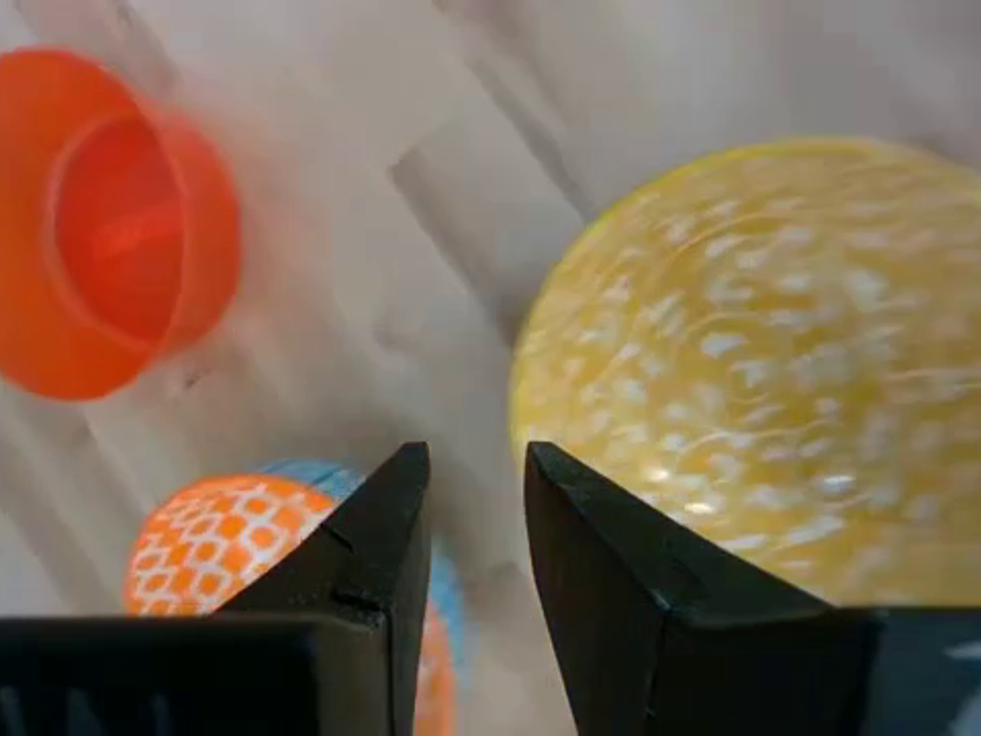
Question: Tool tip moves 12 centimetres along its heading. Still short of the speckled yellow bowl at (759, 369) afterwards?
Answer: No.

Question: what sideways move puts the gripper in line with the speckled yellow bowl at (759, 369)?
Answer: Right 8.3 centimetres.

